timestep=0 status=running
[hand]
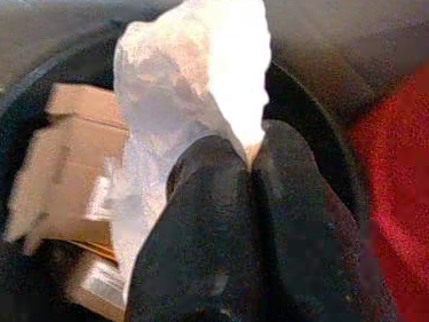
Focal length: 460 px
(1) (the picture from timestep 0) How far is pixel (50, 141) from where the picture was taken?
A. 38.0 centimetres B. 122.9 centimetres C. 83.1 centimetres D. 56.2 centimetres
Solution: A. 38.0 centimetres
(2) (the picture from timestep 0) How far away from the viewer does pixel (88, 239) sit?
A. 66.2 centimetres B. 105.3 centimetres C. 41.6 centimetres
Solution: C. 41.6 centimetres
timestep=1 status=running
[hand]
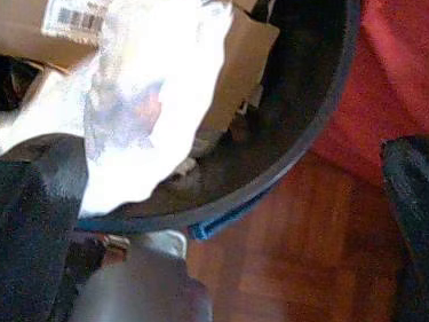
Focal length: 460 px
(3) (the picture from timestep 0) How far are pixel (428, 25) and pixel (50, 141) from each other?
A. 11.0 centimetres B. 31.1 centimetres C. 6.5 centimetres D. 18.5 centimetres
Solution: B. 31.1 centimetres
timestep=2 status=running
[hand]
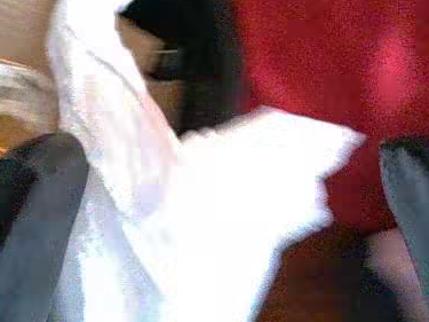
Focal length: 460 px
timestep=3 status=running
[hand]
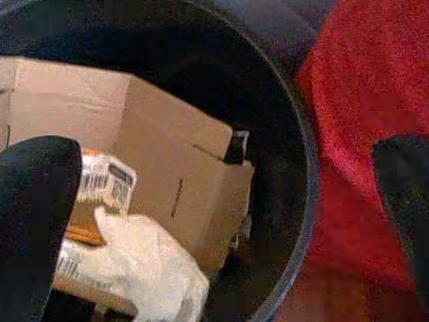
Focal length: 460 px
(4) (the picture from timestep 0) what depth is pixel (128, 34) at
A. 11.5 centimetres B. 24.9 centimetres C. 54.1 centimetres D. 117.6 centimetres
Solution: A. 11.5 centimetres
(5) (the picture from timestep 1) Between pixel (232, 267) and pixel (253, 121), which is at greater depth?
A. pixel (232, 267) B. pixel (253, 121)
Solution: A. pixel (232, 267)
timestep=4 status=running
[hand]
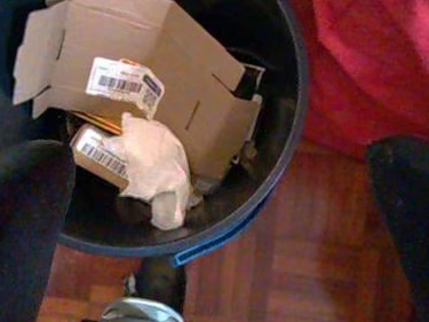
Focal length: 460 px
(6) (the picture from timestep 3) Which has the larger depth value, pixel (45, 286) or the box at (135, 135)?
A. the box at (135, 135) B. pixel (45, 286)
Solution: A. the box at (135, 135)
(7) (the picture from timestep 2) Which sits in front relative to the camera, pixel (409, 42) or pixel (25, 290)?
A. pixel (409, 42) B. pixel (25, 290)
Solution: B. pixel (25, 290)
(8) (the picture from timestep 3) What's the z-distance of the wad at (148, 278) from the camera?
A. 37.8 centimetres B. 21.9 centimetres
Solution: A. 37.8 centimetres
